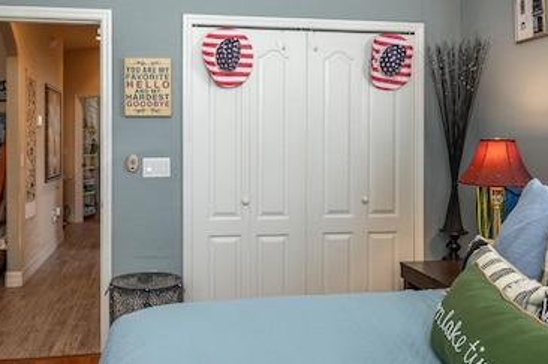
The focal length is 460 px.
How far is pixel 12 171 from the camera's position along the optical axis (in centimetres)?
385

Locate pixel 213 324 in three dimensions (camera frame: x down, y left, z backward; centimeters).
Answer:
(49, 22, -160)

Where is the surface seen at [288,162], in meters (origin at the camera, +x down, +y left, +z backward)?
(-0.13, -0.08, -3.01)

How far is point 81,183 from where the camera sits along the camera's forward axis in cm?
749

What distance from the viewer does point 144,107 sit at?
2.69 m

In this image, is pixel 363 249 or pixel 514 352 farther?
pixel 363 249

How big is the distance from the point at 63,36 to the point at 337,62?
4385 mm

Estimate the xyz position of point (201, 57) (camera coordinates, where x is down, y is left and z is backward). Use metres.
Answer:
(-0.78, 0.46, -2.79)

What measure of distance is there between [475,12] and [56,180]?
4.89 m

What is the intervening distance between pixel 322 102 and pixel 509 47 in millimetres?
1096

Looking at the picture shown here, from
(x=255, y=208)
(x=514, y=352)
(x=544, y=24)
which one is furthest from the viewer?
(x=255, y=208)

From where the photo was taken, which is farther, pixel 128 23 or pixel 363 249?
pixel 363 249

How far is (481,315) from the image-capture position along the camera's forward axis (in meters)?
1.25

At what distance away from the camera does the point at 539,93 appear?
2578 mm

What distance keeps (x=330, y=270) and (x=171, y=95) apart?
154 cm

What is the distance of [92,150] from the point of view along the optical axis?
26.0ft

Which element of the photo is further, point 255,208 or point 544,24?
point 255,208

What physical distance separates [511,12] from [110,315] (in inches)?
115

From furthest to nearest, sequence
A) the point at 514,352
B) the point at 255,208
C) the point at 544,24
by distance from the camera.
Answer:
the point at 255,208
the point at 544,24
the point at 514,352

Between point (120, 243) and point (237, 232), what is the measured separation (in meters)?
0.74

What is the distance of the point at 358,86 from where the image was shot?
308 centimetres

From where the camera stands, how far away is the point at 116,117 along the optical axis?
2.67 meters

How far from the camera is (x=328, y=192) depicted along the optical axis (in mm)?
3094
